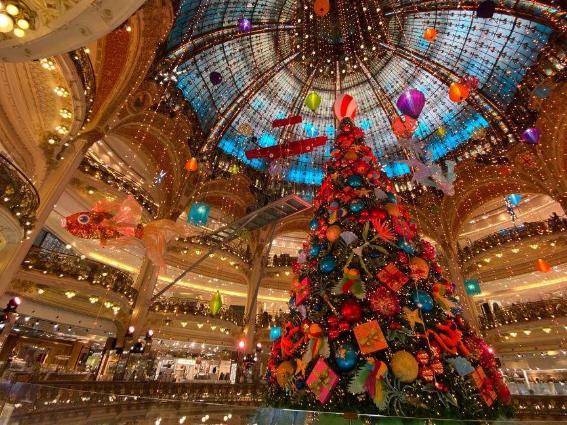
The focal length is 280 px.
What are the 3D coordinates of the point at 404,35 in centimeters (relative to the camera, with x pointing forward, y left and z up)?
(1464, -637, 931)

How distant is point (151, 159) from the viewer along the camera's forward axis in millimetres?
15698

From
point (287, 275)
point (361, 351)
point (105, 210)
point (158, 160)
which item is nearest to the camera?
point (361, 351)

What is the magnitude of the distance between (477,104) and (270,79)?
11484mm

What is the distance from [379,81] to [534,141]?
861 cm

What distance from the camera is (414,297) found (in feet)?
12.3

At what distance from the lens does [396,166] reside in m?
18.6

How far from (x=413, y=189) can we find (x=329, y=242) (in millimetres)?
16083

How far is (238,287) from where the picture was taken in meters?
21.7

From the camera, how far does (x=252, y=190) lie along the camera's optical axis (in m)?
19.4

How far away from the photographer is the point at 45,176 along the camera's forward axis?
391 inches

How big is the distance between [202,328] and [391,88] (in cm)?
1866

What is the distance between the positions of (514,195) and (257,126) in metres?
14.9

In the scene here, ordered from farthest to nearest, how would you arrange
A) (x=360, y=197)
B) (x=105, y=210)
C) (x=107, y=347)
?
1. (x=107, y=347)
2. (x=105, y=210)
3. (x=360, y=197)

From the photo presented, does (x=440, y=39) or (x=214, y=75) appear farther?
(x=440, y=39)

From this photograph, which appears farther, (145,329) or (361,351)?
(145,329)

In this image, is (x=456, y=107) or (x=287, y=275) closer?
(x=456, y=107)

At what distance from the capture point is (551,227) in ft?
49.1

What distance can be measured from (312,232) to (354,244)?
100 centimetres

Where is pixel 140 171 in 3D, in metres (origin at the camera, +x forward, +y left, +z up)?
(16.72, 8.29, 2.38)

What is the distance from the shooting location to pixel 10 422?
10.2ft

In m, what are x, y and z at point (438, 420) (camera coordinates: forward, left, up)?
(2.44, -1.38, -1.85)

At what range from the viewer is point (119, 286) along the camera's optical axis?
1291 cm
